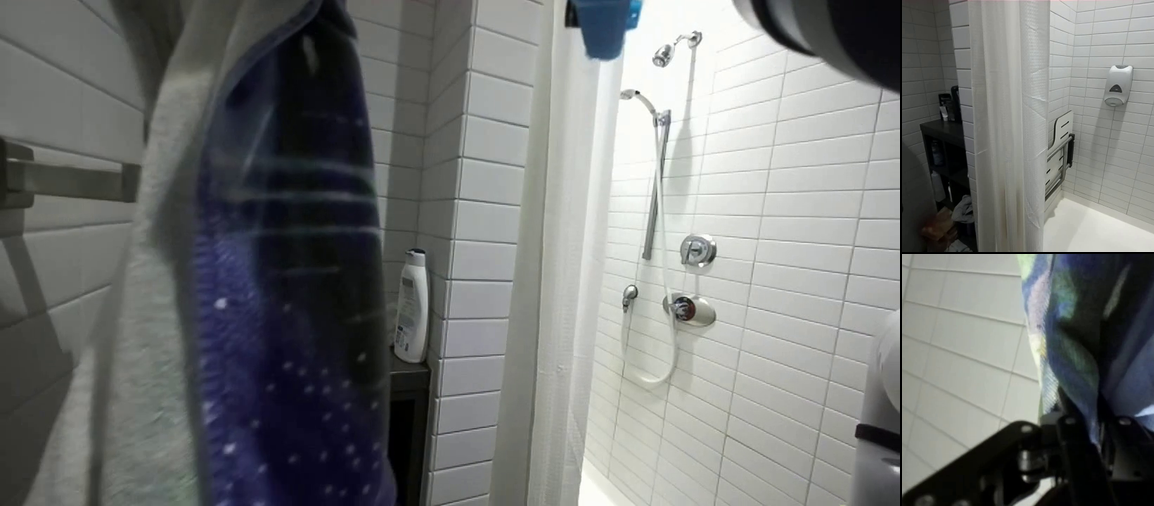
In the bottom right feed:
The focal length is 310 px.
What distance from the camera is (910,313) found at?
0.665 meters

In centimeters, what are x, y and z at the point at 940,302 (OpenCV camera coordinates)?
(-17.2, -15.1, 60.5)

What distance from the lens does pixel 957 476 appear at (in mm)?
94

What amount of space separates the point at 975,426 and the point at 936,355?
0.173 meters

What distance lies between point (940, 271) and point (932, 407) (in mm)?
269

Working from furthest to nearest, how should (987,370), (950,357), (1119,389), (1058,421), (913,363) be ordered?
1. (913,363)
2. (950,357)
3. (987,370)
4. (1119,389)
5. (1058,421)

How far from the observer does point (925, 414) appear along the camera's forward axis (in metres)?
0.618

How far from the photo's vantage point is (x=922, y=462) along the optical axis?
619 mm

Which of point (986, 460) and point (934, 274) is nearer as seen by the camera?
point (986, 460)

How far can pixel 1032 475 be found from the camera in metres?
0.123

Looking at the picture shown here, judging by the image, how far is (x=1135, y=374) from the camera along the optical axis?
16.0cm

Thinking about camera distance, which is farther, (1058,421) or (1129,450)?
(1058,421)

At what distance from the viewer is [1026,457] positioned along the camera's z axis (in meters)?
0.116

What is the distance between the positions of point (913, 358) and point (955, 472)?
0.602 metres

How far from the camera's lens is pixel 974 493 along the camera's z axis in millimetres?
88

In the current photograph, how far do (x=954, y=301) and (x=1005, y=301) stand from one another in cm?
13.0

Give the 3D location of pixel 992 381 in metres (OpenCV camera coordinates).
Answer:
(-0.057, 0.002, 0.507)

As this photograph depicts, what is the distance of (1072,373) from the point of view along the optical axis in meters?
0.147

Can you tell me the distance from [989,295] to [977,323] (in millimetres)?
53

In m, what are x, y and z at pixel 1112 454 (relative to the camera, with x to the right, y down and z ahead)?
(0.034, 0.030, 0.127)

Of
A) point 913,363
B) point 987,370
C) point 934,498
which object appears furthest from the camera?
point 913,363

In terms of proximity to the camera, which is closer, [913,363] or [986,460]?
[986,460]

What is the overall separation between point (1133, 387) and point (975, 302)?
43.4cm
